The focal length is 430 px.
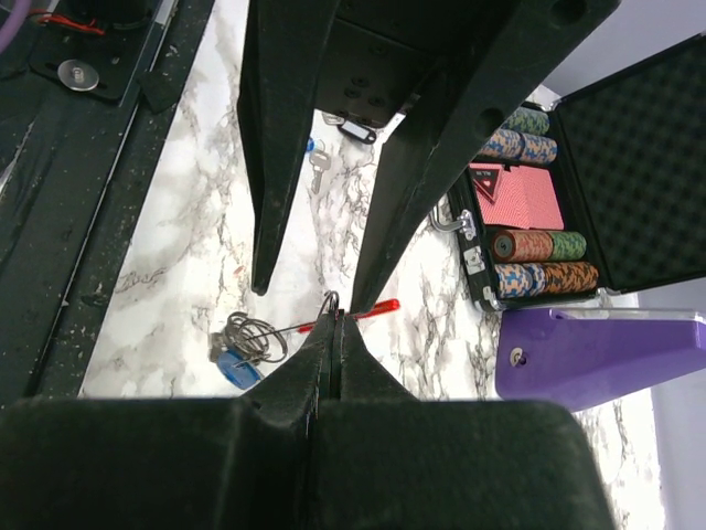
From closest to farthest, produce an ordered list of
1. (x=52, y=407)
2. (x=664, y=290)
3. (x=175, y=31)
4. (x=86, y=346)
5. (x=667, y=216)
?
(x=52, y=407) → (x=86, y=346) → (x=175, y=31) → (x=667, y=216) → (x=664, y=290)

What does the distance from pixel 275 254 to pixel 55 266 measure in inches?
10.74

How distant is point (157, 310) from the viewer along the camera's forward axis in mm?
348

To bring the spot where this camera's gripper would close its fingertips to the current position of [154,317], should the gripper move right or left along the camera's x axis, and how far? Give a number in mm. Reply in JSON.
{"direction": "left", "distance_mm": 155}

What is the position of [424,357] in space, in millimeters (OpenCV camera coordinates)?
(72, 95, 458)

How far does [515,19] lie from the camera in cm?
10.1

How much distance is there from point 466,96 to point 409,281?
367 millimetres

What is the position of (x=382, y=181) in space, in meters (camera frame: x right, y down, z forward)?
(0.010, -0.033, 0.166)

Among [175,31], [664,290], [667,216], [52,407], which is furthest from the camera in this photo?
[664,290]

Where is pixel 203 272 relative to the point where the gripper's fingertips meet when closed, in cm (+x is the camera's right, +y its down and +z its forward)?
(-12.6, -1.5, 22.5)

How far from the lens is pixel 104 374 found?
0.318m

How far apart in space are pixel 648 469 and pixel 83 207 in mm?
731

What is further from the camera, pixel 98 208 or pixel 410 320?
pixel 410 320

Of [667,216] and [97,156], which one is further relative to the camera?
[667,216]

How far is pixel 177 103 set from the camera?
1.364 feet

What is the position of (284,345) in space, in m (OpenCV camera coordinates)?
(-0.064, 0.070, 0.389)

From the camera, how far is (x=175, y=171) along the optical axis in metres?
0.388

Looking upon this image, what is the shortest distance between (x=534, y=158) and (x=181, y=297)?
49.0cm

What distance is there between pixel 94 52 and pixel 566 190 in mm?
590

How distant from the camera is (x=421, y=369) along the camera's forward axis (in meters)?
0.451

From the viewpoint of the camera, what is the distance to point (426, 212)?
0.140 m

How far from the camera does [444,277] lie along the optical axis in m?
0.502

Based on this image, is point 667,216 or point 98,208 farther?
point 667,216

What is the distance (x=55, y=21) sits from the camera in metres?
0.367

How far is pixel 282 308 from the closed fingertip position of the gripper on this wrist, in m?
0.258

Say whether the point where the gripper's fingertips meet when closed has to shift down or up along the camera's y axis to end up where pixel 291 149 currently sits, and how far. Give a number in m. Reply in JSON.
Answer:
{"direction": "up", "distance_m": 0.053}
